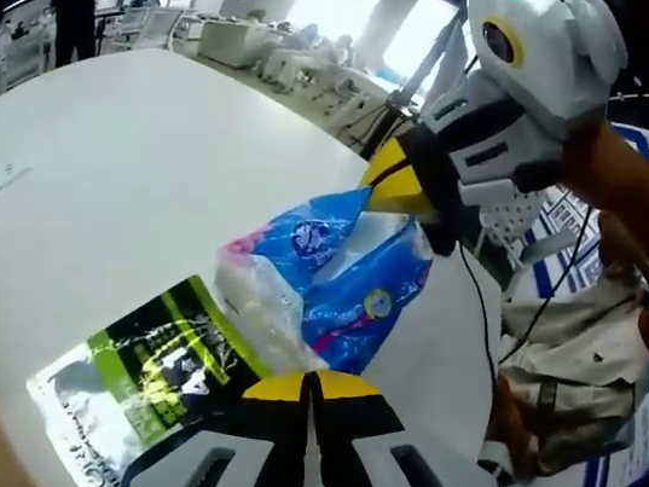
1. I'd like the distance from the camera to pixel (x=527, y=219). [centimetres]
approx. 100.9 centimetres
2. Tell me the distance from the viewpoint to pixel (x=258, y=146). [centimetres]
approx. 31.0 centimetres
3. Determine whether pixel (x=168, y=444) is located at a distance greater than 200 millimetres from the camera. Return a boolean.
false
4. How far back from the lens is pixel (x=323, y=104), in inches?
approx. 118.3 inches
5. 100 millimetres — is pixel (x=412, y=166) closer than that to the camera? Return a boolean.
false
